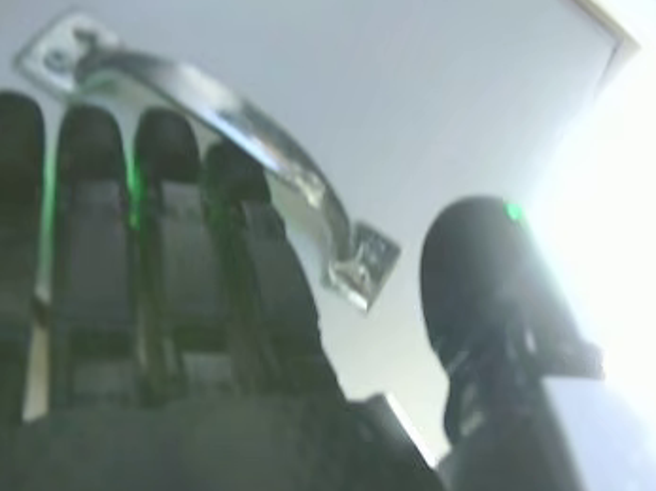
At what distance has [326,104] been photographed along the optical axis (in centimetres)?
26.7

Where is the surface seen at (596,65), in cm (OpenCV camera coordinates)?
(13.7, -9.1, 31.7)

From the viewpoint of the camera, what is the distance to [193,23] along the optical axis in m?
0.25

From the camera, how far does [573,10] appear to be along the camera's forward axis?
0.32 meters

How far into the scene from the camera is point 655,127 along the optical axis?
21.73 inches

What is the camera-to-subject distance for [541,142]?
299 millimetres

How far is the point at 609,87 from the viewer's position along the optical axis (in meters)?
0.32

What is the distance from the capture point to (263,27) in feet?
0.87

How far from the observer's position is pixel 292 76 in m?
0.26

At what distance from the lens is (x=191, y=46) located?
0.821 feet

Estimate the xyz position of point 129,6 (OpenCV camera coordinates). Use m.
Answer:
(-0.077, -0.092, 0.244)
